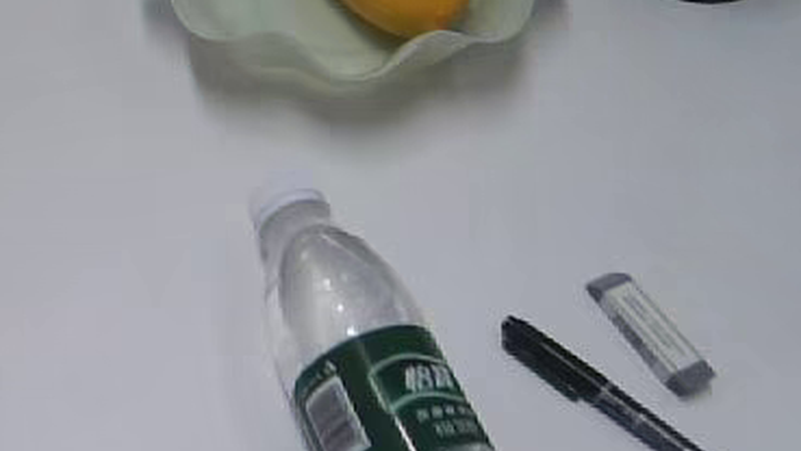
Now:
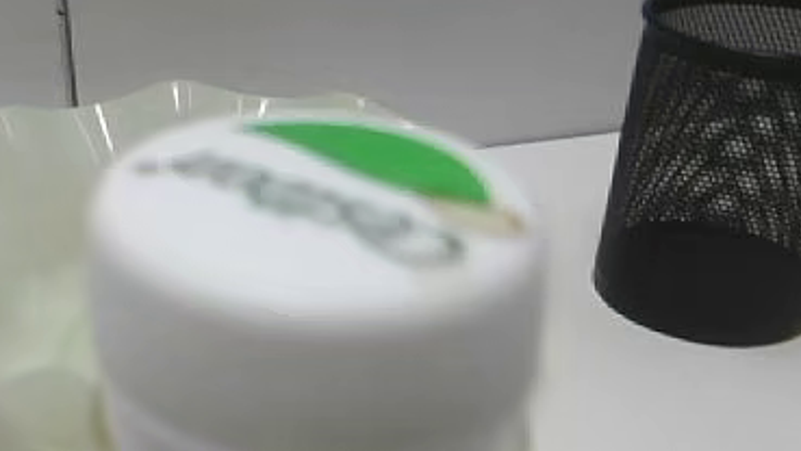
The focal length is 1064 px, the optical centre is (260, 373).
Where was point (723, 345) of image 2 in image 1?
[705, 2]
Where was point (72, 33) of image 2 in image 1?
out of view
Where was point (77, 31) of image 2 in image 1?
out of view
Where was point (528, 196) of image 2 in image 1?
out of view
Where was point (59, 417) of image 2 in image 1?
[270, 51]
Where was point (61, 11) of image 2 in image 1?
out of view
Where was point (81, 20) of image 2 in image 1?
out of view
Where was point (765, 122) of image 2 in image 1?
out of view
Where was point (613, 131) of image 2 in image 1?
out of view
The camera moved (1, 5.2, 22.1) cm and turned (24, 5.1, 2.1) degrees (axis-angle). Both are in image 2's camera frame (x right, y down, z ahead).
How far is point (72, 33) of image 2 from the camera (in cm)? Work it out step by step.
In image 1: out of view, so can't triangulate
Estimated depth ≈ 42.0 cm
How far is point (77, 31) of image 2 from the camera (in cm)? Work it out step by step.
In image 1: out of view, so can't triangulate
Estimated depth ≈ 42.0 cm
